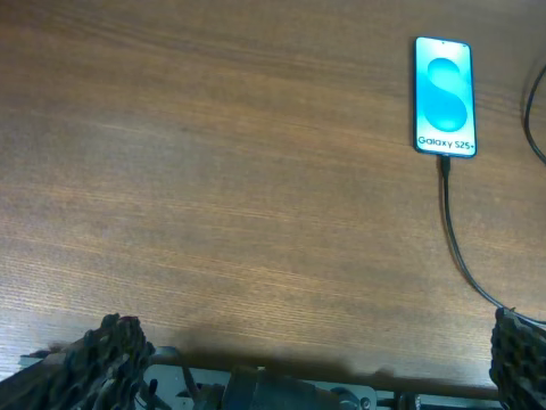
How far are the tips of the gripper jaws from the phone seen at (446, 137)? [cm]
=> 38.5 cm
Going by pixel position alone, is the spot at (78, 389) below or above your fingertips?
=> below
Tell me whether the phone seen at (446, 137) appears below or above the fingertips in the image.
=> above
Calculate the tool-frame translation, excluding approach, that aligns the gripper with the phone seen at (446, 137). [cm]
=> 14.6 cm to the right, 4.6 cm down
